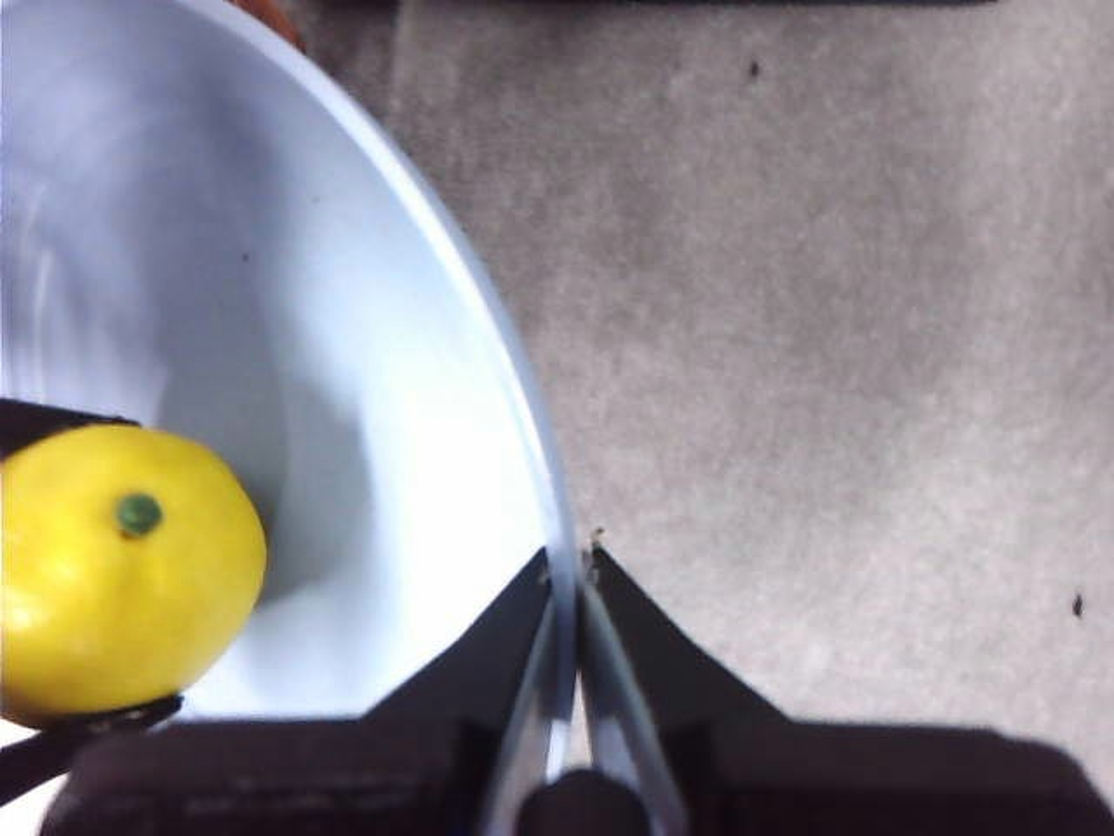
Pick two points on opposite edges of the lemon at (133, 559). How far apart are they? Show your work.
Physical size ≈ 5.7 cm
Endpoints: (133, 427), (133, 704)
Size in pixels = 704 - 427 = 277 px
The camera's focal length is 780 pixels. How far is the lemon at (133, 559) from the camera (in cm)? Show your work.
Distance from the camera = focal length × physical size / size in pixels = 780 × 5.7 / 277 = 16.1 cm
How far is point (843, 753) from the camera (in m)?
0.056
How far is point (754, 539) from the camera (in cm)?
23.6
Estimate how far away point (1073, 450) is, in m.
0.195
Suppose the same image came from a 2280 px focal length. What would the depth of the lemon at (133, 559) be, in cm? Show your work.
Distance from the camera = focal length × physical size / size in pixels = 2280 × 5.7 / 277 = 46.9 cm
